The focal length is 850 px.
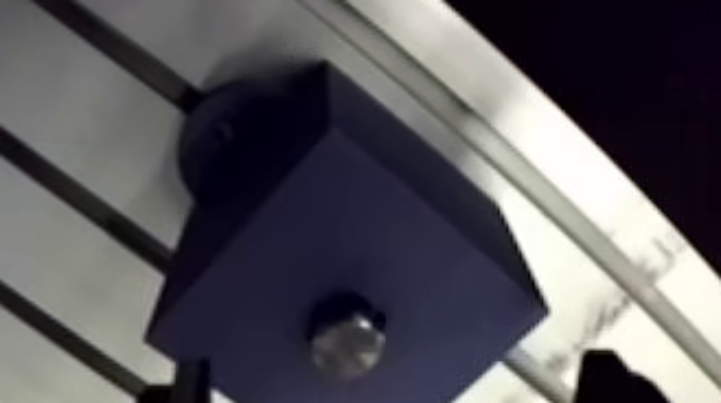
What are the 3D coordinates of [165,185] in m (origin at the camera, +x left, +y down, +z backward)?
(0.063, -0.006, -0.268)

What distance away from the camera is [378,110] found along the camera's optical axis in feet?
0.805

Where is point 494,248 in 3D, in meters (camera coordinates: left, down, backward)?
(-0.035, 0.012, -0.219)

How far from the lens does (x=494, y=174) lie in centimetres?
27.2

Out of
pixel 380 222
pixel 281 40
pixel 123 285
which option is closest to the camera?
pixel 380 222

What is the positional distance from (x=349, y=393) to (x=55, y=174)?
127 millimetres

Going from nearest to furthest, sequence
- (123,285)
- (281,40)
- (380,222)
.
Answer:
(380,222) < (281,40) < (123,285)

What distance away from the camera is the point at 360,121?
0.712ft

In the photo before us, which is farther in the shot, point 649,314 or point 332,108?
point 649,314

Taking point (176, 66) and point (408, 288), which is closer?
point (408, 288)

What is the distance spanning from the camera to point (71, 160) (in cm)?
26.2

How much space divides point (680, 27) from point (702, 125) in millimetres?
37

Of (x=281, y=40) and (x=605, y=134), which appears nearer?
(x=281, y=40)

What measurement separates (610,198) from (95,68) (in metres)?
0.172

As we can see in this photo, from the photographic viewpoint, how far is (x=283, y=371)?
0.213m

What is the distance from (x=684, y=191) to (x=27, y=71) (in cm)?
23.5

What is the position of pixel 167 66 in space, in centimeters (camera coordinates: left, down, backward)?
(5.9, -4.2, -25.4)

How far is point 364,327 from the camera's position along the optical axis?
20.1cm

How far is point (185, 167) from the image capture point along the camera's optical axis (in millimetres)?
254

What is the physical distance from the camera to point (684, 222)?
11.95 inches

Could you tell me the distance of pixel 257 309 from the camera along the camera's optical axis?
0.206m

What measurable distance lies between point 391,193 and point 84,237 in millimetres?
126

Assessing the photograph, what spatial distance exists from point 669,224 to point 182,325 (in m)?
0.171
